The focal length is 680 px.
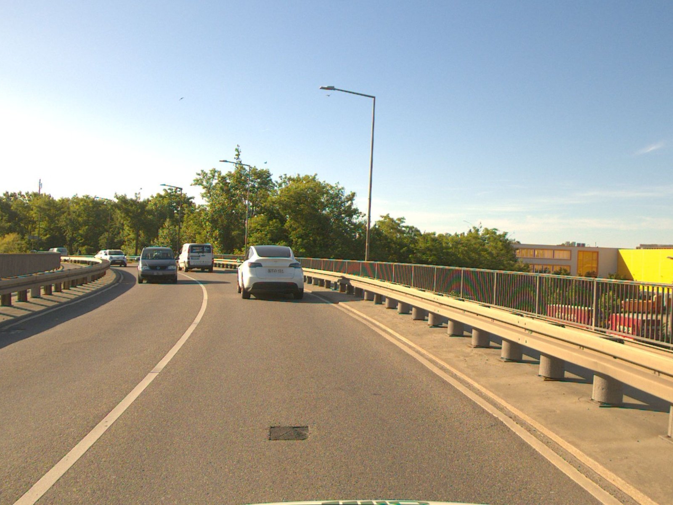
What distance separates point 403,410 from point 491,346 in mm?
4148

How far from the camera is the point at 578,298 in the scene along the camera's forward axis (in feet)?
42.9

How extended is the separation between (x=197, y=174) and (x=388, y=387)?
2604 inches

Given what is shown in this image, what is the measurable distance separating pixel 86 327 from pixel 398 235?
220 ft

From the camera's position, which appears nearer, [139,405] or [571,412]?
[571,412]

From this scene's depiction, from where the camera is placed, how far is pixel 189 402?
269 inches

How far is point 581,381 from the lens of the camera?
24.9 feet

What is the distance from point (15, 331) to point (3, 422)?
7.38m

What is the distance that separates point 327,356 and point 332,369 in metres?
1.10

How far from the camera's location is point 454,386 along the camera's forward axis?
7.55 metres

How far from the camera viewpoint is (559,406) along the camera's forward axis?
6339 millimetres

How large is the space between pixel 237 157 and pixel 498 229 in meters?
27.9

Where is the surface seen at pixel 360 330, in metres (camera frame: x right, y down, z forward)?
(0.46, 1.42, 12.95)

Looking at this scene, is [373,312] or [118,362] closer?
[118,362]

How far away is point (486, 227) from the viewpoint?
70.9 metres

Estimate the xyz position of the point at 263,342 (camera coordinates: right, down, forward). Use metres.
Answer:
(-1.18, 1.40, 11.14)

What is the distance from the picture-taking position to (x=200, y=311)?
16.6 metres

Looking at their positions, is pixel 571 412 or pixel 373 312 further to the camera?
pixel 373 312

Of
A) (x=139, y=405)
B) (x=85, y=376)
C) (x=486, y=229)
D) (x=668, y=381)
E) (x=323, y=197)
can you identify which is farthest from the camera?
(x=486, y=229)

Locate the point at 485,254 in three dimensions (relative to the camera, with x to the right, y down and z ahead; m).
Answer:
(16.56, 0.21, 75.28)

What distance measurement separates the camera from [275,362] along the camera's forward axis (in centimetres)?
925

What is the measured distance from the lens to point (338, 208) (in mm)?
64544

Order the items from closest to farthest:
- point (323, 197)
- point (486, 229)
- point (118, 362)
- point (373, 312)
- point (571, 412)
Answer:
1. point (571, 412)
2. point (118, 362)
3. point (373, 312)
4. point (323, 197)
5. point (486, 229)
